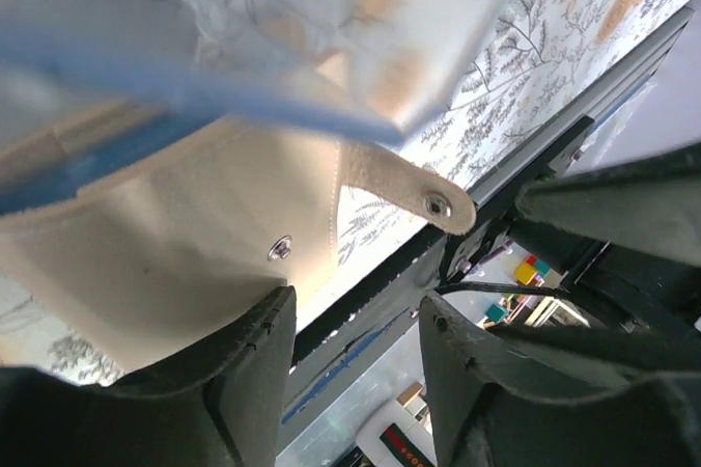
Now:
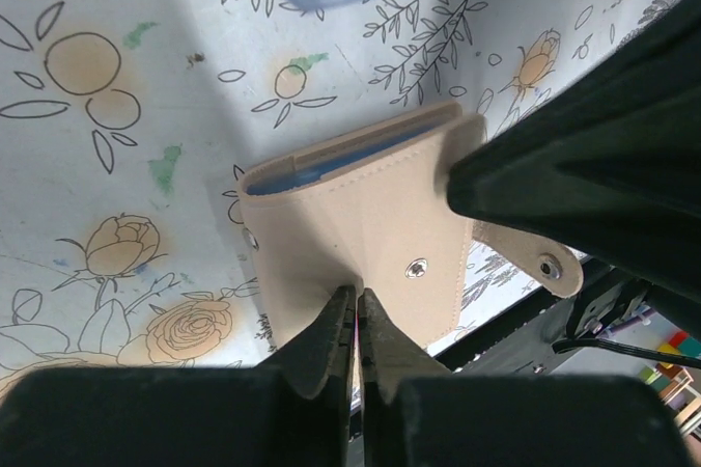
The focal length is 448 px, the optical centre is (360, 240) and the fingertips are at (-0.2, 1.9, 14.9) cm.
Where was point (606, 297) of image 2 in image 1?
[474, 237]
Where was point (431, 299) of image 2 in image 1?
[301, 270]
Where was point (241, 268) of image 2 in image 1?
out of view
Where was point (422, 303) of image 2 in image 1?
[292, 275]
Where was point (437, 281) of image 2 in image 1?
[305, 254]
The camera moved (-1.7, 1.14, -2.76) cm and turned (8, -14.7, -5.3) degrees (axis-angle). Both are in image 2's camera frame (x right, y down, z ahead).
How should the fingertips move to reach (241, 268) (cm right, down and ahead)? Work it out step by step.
In image 1: out of view, so can't triangulate
Estimated depth ≈ 13.4 cm
Right of the camera = (x − centre x) × depth / focal length = (241 − 360) × 13.4 / 448 = -3.6 cm
Down from the camera = (y − centre y) × depth / focal length = (268 − 240) × 13.4 / 448 = 0.8 cm
Offset = (right, down, depth) − fingertips = (-3.6, 0.8, 13.4) − (-0.2, 1.9, 14.9) = (-3.4, -1.1, -1.5) cm
Would the fingertips close on that exact spot? no
